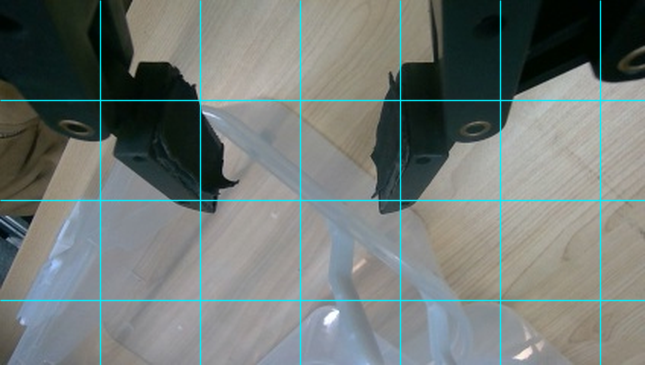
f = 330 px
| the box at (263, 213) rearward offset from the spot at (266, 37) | 4.3cm. |
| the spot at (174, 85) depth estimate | 8.3cm. |
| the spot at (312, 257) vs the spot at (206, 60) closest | The spot at (206, 60). |
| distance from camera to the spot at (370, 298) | 27.4cm. |
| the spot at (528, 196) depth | 23.0cm. |
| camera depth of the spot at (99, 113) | 6.7cm. |
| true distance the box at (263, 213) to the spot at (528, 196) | 19.4cm. |
